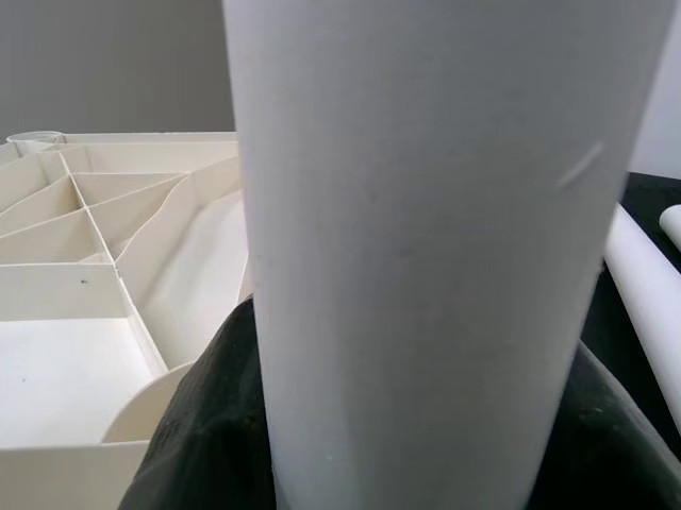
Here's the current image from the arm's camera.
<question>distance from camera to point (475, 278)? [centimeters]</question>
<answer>roughly 5.3 centimeters</answer>
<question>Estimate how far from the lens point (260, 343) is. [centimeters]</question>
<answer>roughly 6.0 centimeters</answer>
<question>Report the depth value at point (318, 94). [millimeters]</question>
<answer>roughly 47 millimeters</answer>
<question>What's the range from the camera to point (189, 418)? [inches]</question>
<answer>roughly 2.3 inches</answer>
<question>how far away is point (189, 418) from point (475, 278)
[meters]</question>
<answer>roughly 0.041 meters</answer>
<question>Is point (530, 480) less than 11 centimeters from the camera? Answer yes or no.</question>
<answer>yes</answer>
